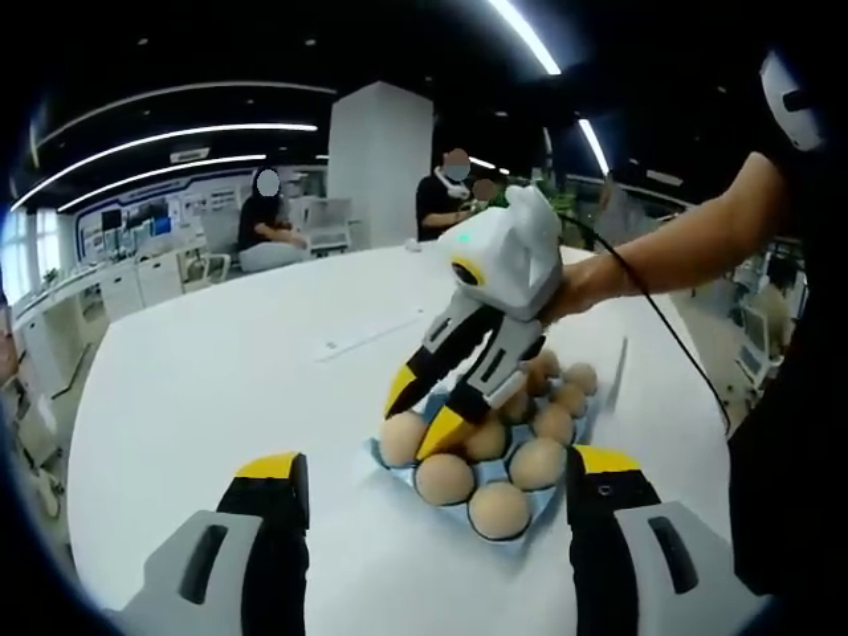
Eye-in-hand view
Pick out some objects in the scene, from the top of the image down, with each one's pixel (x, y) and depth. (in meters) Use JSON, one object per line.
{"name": "brown egg", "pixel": [547, 359], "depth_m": 0.305}
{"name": "brown egg", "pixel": [583, 375], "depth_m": 0.280}
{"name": "brown egg", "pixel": [537, 380], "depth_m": 0.273}
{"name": "brown egg", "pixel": [570, 395], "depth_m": 0.246}
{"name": "brown egg", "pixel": [516, 408], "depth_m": 0.231}
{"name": "brown egg", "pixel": [554, 422], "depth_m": 0.212}
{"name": "brown egg", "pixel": [400, 436], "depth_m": 0.201}
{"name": "brown egg", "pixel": [489, 443], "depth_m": 0.201}
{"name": "brown egg", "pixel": [538, 463], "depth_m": 0.177}
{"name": "brown egg", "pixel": [443, 478], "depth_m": 0.166}
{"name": "blue egg carton", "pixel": [542, 504], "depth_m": 0.157}
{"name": "brown egg", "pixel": [497, 510], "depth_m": 0.144}

